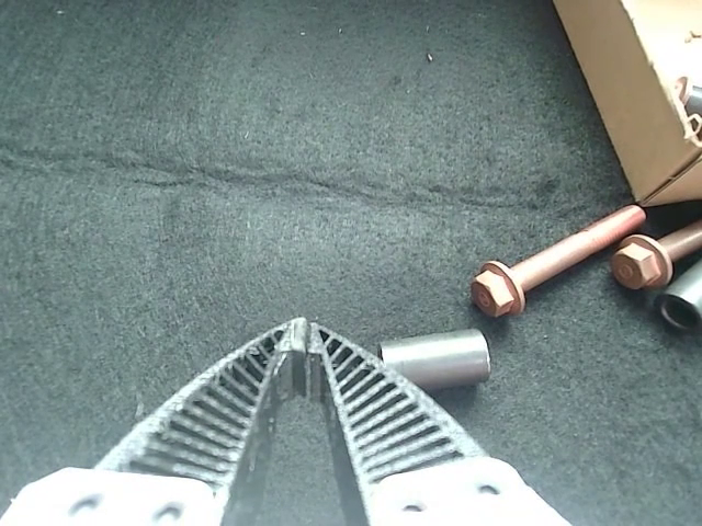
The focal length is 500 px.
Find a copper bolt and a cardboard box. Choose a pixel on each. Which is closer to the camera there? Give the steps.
Copper bolt: at (642, 262), depth ≈ 16.0 cm
Cardboard box: at (634, 46), depth ≈ 18.2 cm
Compare the depths: 16.0 < 18.2
Answer: copper bolt
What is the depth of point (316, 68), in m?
0.21
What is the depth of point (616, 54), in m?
0.19
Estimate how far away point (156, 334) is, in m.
0.16
